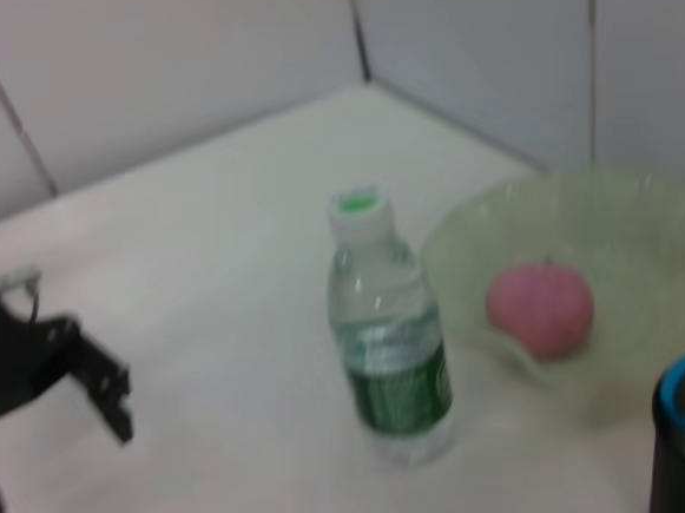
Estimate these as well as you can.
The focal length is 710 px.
What does the bottle at 389,349 measure across, in cm? Leave out the unit.
Answer: 5.6
Of the bottle at 389,349 and the pink peach at 540,307, which lies nearer to the camera?
Answer: bottle
How far is the green fruit plate at 658,231 from me, looking through this camera, in cm? Leave out the unit.
Answer: 51.5
